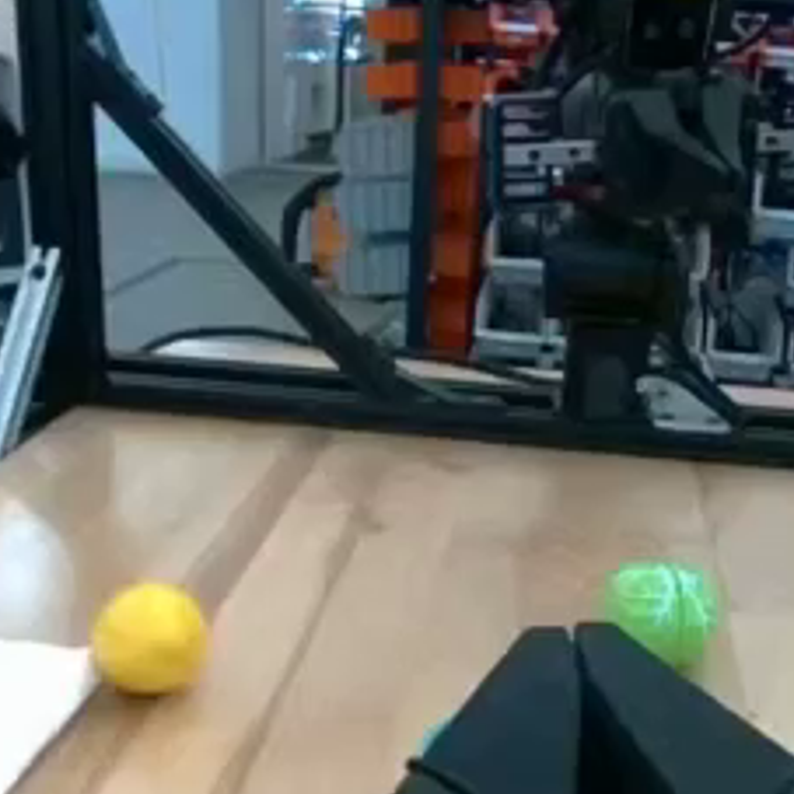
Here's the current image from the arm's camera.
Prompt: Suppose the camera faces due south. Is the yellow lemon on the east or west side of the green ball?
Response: East.

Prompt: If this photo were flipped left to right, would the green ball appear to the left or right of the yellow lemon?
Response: Left.

